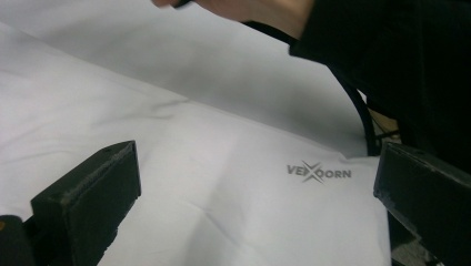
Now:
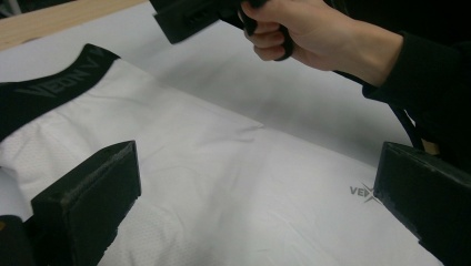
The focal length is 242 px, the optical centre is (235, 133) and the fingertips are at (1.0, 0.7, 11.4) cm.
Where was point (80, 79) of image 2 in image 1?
out of view
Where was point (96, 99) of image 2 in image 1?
out of view
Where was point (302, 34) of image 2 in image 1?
out of view
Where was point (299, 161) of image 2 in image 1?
[228, 139]
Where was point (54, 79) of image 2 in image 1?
out of view
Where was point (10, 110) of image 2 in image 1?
out of view
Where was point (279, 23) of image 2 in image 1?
out of view
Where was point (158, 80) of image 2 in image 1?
[45, 43]
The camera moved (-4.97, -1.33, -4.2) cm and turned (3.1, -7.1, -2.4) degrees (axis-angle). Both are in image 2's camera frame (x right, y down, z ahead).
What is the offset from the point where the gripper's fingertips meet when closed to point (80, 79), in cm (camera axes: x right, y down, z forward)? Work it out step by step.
Match in image 1: out of view, so can't triangulate
Depth by eye ≈ 23.8 cm
Right of the camera ≈ -15.4 cm
Down from the camera ≈ -5.4 cm
From the fingertips = (right, down, depth) − fingertips = (-15.4, -5.4, 23.8) − (1.0, 0.7, 11.4) = (-16.4, -6.1, 12.4) cm
Would the fingertips close on that exact spot? no
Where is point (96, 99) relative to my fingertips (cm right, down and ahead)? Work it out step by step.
Match in image 1: out of view, so can't triangulate
Depth by eye ≈ 23.3 cm
Right of the camera ≈ -13.6 cm
Down from the camera ≈ -3.3 cm
From the fingertips = (right, down, depth) − fingertips = (-13.6, -3.3, 23.3) − (1.0, 0.7, 11.4) = (-14.6, -4.0, 11.9) cm
Would the fingertips close on that exact spot? no
